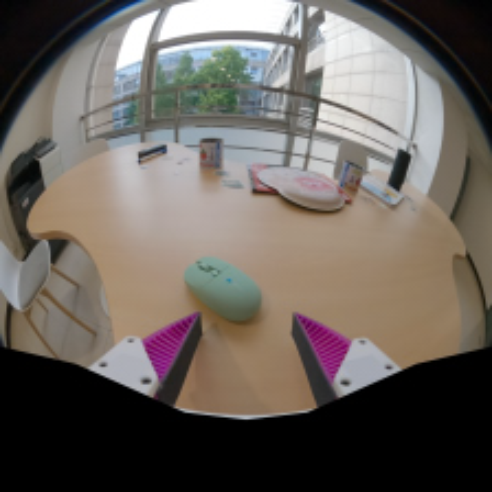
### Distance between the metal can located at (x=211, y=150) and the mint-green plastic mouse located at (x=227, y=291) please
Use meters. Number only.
0.431

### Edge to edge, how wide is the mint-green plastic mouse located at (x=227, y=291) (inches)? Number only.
2.2

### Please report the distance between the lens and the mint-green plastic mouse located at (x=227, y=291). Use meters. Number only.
0.199

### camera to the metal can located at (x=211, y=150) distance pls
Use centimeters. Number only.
48.5

